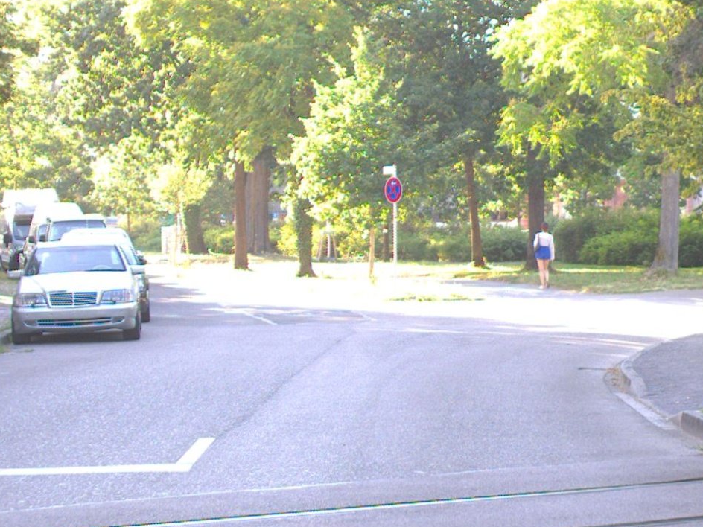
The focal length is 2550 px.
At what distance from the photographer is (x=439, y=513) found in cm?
1309

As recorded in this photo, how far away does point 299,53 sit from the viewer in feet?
247

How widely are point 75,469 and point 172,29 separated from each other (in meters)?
64.3

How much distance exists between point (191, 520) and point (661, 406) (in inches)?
380

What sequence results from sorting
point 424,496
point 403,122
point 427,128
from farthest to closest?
point 427,128 → point 403,122 → point 424,496

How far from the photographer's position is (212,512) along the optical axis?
43.3 ft

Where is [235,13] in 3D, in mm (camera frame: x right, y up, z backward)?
(-3559, 7615, -78558)

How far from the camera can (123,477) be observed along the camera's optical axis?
15.1 m

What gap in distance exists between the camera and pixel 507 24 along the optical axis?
75750mm

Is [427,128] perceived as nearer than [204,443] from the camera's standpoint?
No

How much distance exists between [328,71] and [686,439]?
194 ft

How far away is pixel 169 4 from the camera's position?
79.5m

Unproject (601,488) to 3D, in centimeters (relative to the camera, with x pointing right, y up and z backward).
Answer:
(143, -128, -1457)

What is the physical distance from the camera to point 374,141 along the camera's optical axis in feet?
213

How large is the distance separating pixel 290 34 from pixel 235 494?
6115cm

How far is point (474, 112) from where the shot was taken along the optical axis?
7449 cm

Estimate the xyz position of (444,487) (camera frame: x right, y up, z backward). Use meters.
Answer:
(0.53, -1.25, -14.42)

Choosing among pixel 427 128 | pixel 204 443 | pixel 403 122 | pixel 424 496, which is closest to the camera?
pixel 424 496

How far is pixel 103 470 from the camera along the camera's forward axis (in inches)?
614

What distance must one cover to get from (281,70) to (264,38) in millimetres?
1469

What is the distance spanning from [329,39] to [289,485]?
62842 mm

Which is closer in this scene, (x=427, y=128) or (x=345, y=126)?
(x=345, y=126)

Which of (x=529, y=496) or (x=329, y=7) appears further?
(x=329, y=7)
